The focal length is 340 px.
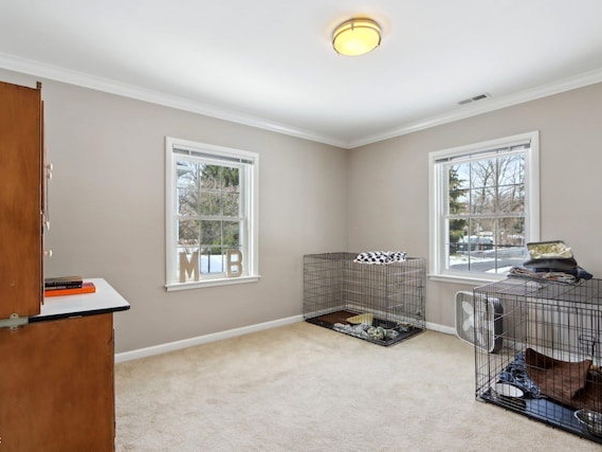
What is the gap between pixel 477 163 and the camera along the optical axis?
3.75 m

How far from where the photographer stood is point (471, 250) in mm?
3819

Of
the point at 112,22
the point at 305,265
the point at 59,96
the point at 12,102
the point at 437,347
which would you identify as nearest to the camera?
the point at 12,102

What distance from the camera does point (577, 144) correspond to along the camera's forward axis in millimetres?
3002

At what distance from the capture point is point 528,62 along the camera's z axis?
2.71 metres

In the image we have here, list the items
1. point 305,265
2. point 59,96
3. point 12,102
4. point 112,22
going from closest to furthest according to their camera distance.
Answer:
point 12,102
point 112,22
point 59,96
point 305,265

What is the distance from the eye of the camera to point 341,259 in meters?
4.45

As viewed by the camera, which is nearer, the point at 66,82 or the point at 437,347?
the point at 66,82

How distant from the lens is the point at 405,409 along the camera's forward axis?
231cm

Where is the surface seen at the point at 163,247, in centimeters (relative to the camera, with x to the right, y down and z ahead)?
(-133, 21, 328)

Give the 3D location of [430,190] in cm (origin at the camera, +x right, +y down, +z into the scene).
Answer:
(149, -42, 403)

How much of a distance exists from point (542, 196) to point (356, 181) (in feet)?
7.37

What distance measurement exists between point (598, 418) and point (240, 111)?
3.76m

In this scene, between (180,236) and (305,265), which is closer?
(180,236)

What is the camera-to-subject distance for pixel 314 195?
4.62m

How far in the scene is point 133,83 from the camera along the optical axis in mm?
2995

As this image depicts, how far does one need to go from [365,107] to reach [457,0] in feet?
5.51

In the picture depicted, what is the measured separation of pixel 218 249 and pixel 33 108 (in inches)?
103

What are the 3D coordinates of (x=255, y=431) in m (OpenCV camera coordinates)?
(-0.27, 1.23, 2.04)

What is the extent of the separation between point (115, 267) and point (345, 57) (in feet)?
8.51

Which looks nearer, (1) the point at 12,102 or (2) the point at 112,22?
(1) the point at 12,102

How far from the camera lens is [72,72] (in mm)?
2737

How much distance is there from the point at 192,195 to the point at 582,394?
11.6ft
